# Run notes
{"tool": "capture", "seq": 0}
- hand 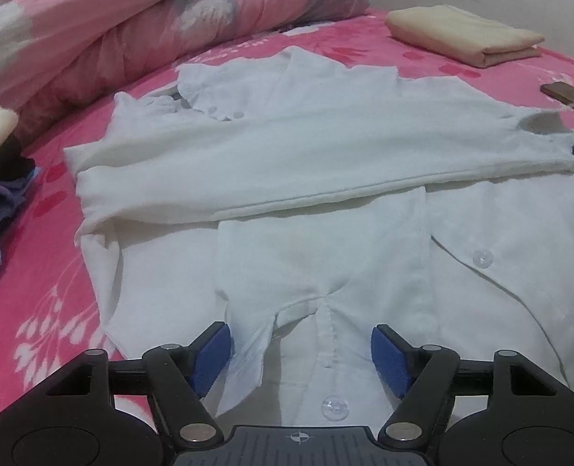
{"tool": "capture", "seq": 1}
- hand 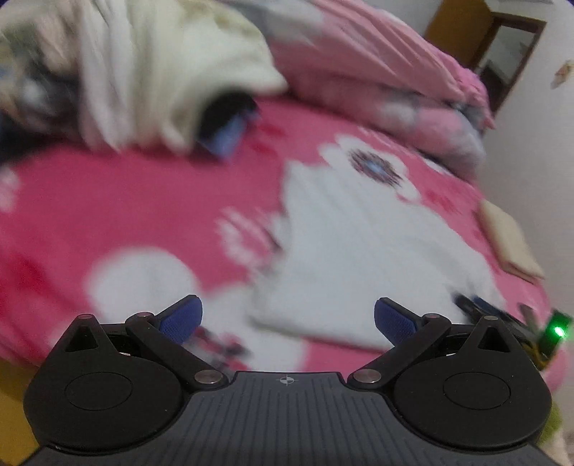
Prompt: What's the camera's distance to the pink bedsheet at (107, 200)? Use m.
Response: 0.245 m

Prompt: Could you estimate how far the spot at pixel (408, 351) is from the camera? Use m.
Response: 0.069 m

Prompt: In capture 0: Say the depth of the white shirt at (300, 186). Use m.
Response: 0.237 m

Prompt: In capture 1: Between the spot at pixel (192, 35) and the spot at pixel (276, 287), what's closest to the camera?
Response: the spot at pixel (276, 287)

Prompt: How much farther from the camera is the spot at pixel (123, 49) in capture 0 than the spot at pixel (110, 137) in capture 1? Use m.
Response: 0.266 m

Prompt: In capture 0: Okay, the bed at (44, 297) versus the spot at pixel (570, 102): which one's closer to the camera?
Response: the bed at (44, 297)

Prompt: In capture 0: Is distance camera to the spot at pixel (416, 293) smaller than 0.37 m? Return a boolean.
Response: true

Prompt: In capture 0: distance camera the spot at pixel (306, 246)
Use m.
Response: 0.202 m

